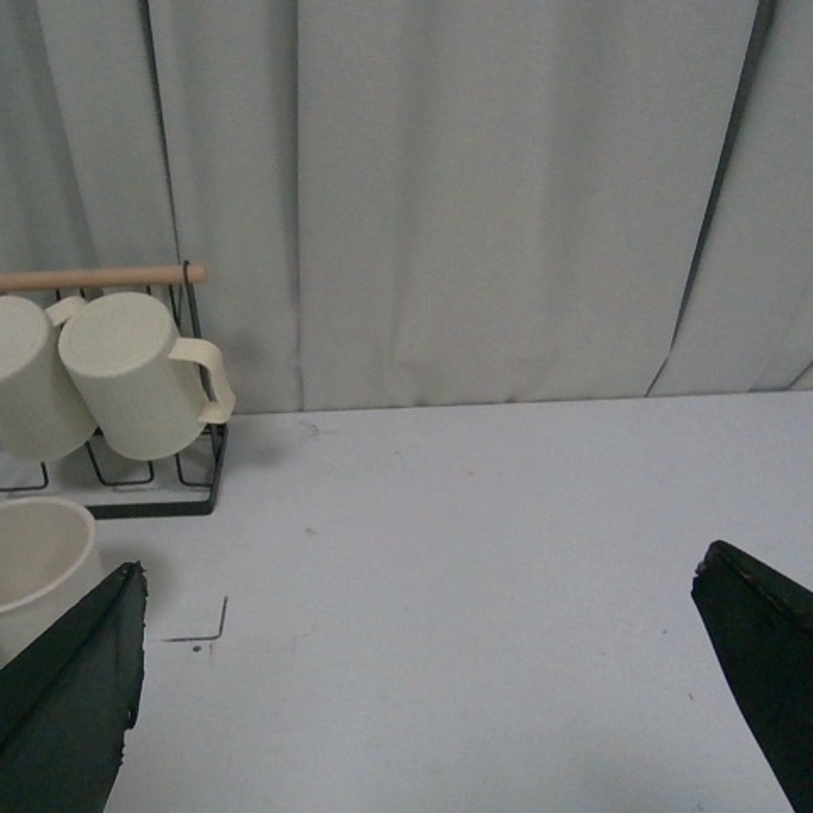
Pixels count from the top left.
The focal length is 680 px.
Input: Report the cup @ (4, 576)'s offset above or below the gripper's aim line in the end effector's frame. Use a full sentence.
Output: Aligning the fingers with the cup @ (4, 576), as seen in the wrist camera, takes a vertical move of 8.8 inches down.
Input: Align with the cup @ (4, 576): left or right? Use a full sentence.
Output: For alignment with the cup @ (4, 576), the direction of travel is left.
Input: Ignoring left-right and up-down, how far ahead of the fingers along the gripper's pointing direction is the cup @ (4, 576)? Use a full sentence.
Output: The cup @ (4, 576) lies ahead of the gripper tips, along the gripper axis, by 9.1 inches.
